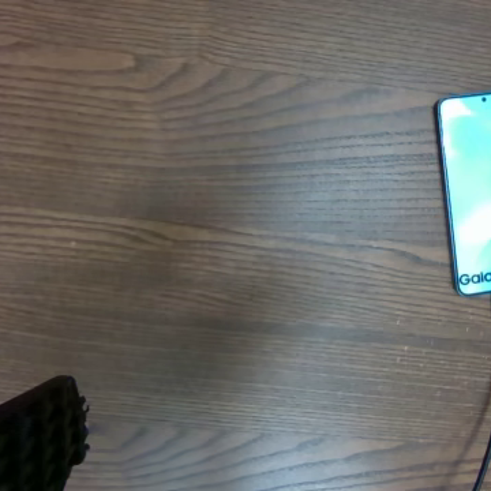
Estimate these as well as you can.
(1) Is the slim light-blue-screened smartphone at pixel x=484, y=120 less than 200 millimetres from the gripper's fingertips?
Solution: no
